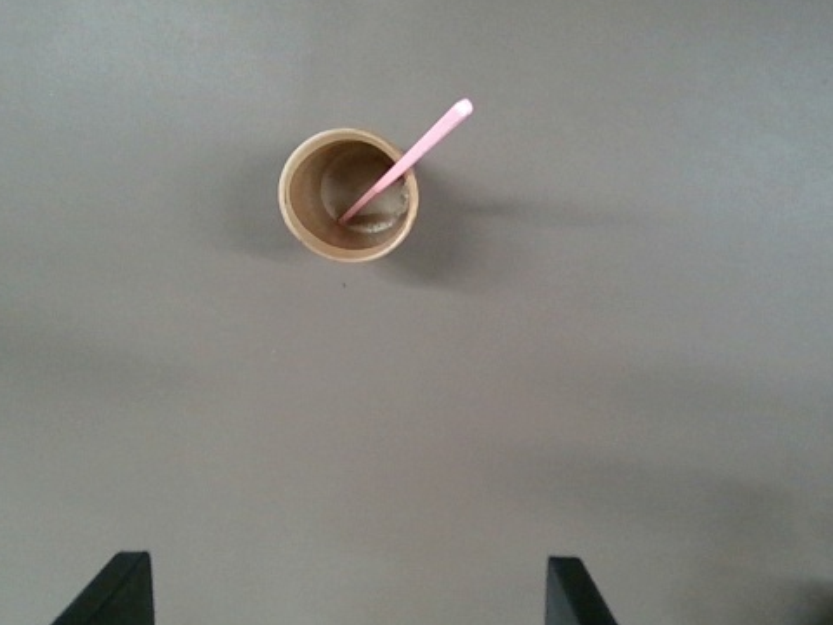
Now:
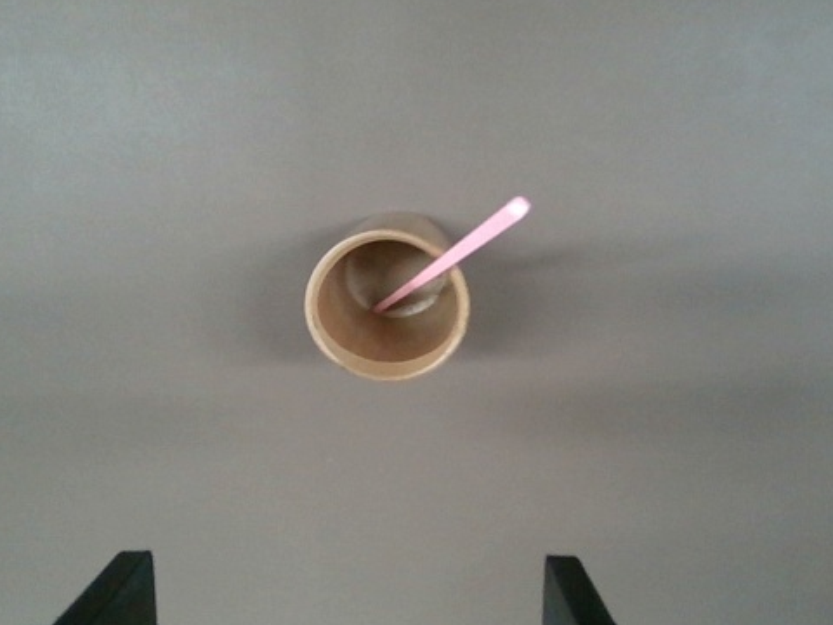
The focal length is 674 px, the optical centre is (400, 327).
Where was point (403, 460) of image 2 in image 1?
[338, 364]
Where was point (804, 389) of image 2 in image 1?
[696, 369]
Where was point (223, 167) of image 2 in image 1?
[232, 67]
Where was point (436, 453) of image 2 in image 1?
[369, 364]
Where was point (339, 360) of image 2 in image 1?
[299, 235]
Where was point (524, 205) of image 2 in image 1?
[469, 106]
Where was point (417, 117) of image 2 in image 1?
[411, 59]
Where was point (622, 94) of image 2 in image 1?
[589, 77]
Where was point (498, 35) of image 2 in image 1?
[494, 3]
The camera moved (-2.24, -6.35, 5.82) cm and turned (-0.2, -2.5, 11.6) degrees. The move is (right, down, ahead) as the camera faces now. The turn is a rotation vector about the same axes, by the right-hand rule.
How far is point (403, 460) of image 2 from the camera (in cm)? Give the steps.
In image 1: (338, 364)
Lens distortion: small
Without the rotation = (338, 364) rotated by (0.2, 2.5, -11.6) degrees = (376, 370)
Shift in y = 370 - 460 = -90 px
Pixels from centre = 370 - 327 = 43 px
Depth = (focal length * move down - pixels from centre * move ahead) / shift = (674 * (-6.35) - 43 * 5.82) / (-90) = (-4279.9 - 250.26) / (-90) = -4530.16 / (-90) = 50.3 cm
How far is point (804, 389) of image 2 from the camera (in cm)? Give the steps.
In image 1: (696, 369)
Lens distortion: small
Without the rotation = (696, 369) rotated by (0.2, 2.5, -11.6) degrees = (734, 303)
Shift in y = 303 - 389 = -86 px
Pixels from centre = 303 - 327 = -24 px
Depth = (focal length * move down - pixels from centre * move ahead) / shift = (674 * (-6.35) - (-24) * 5.82) / (-86) = (-4279.9 - (-139.68)) / (-86) = -4140.22 / (-86) = 48.1 cm
